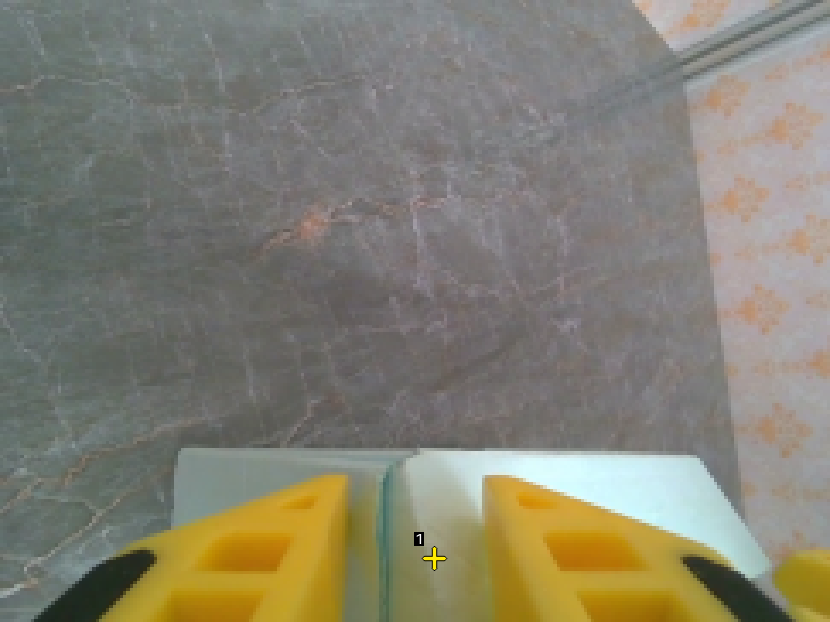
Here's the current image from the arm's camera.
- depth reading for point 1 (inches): 3.4
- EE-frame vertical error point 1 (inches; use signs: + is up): -0.1
